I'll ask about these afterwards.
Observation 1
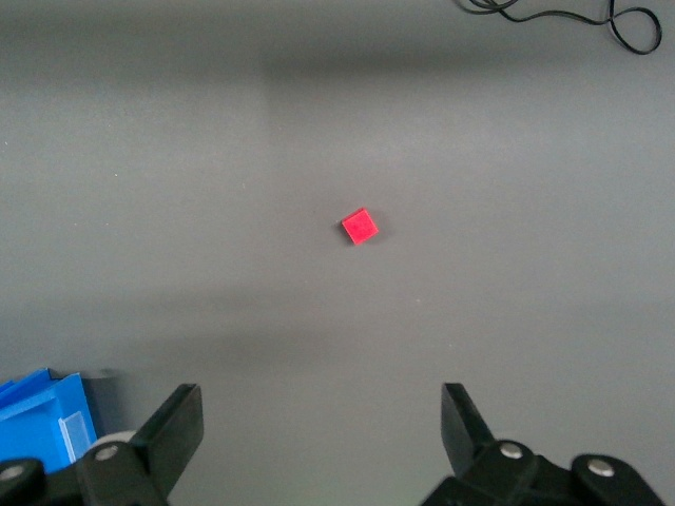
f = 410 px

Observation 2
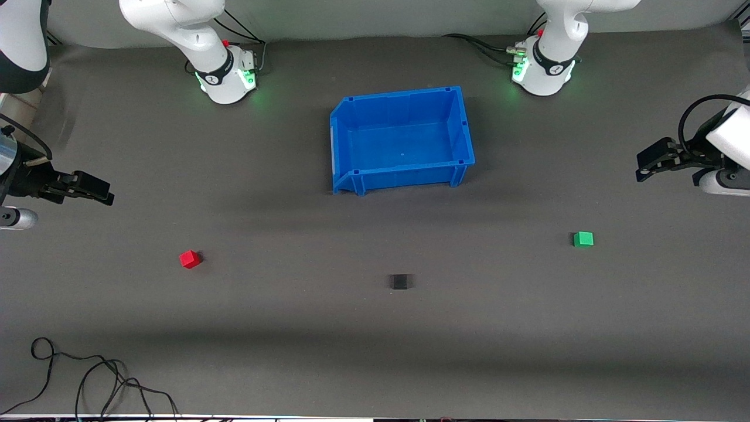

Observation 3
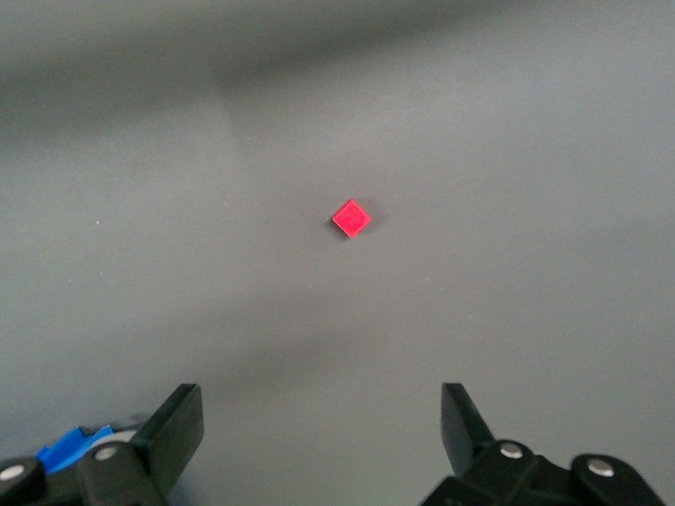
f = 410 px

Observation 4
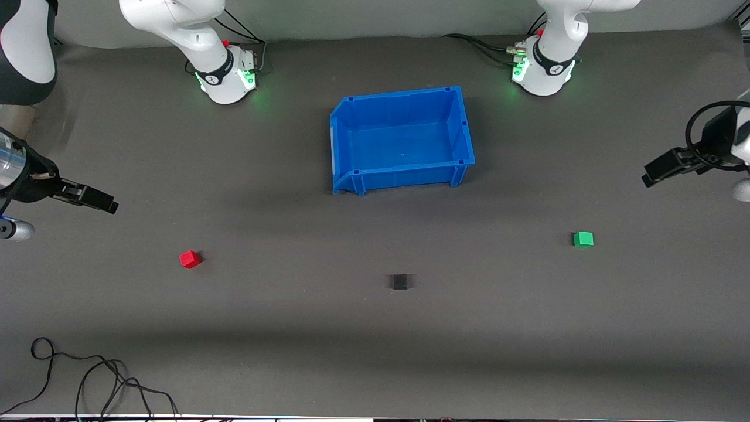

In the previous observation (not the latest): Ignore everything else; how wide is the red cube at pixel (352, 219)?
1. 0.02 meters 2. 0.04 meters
2. 0.04 meters
